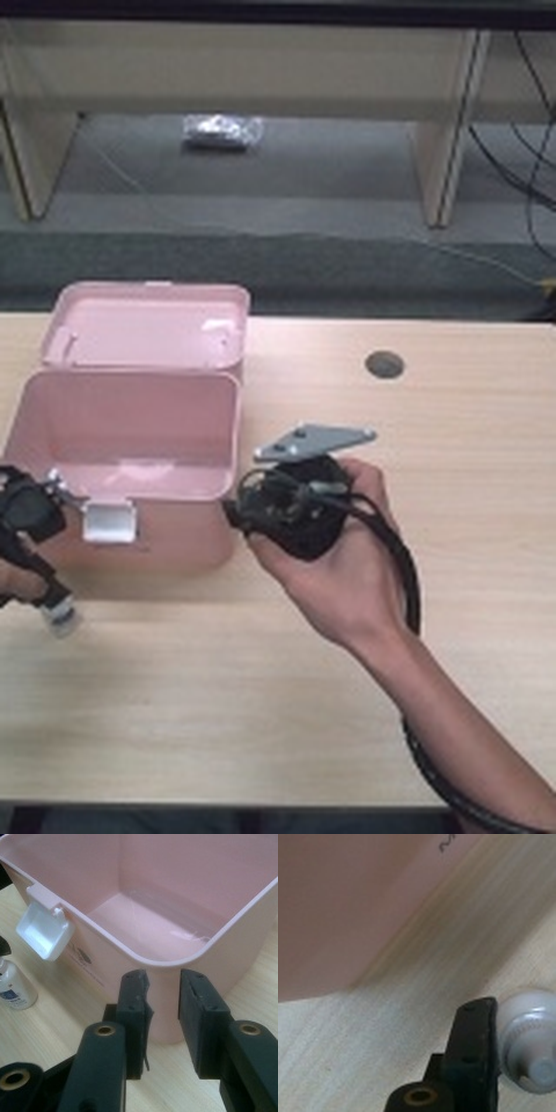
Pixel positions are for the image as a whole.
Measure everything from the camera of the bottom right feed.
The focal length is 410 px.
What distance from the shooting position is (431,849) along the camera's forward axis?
128 millimetres

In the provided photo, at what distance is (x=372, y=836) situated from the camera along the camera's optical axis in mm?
94

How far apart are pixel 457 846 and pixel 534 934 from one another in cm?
4.6

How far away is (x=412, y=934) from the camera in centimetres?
17.2

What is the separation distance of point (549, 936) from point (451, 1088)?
0.11m

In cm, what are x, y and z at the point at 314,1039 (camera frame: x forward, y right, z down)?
(18.2, -4.2, 2.8)

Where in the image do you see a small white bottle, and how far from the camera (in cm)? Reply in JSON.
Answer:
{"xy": [540, 1022], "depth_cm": 9.2}

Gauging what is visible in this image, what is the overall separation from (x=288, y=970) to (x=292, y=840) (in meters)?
0.05

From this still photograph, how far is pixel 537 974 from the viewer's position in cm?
16.1

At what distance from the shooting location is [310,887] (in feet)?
0.30

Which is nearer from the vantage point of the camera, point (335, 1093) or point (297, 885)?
point (297, 885)

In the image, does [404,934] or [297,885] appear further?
[404,934]

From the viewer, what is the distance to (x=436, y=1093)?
65 millimetres

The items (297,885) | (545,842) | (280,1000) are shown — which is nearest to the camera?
(297,885)

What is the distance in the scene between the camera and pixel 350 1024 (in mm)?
178

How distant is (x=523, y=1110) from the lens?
0.531 ft

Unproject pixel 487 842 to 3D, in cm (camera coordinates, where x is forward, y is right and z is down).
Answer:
(16.5, 2.9, -5.3)

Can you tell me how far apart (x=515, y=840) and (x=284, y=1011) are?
118 mm
